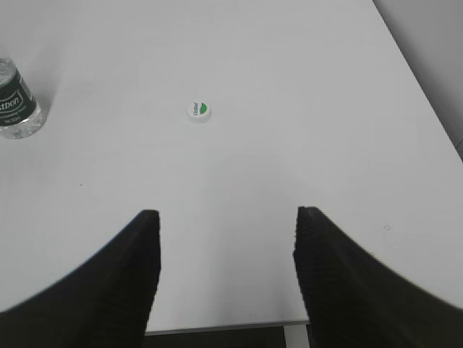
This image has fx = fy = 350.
- Please report the left/right offset of the white cap from the gripper.
- 34 mm left.
- Hey, is the bottle within 300 mm of your fingertips right now? True or false?
- False.
- If we only count the gripper's forward direction, how far is the white cap from the fingertips?
- 354 mm.
